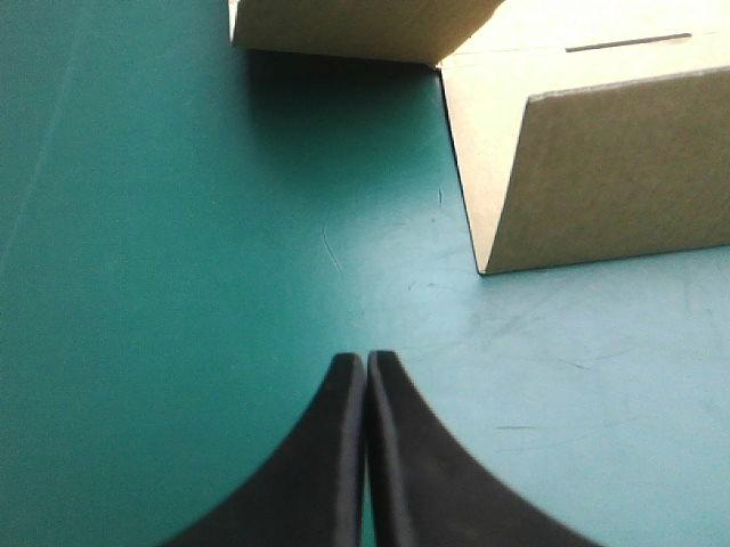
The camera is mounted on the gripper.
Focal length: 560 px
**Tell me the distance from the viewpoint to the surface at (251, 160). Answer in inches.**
Roughly 9.8 in.

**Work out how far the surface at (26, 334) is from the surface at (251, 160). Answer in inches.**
I get 4.5 in.

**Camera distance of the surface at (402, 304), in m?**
0.224 m or so.

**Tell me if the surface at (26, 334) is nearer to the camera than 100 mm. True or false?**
False.

